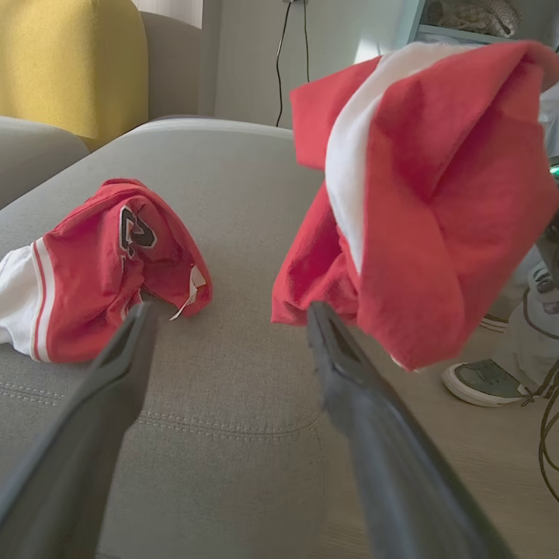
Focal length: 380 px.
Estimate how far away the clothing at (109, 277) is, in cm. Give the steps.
True span: about 18.7 cm
Edges: (14, 348), (183, 224)
Apparent span = sqrt((183 - 14)^2 + (348 - 224)^2) = 210 px
Depth = focal length * true span / apparent span = 380 * 18.7 / 210 = 33.8 cm
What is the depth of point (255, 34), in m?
1.267
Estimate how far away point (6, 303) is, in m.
0.349
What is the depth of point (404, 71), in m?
0.123
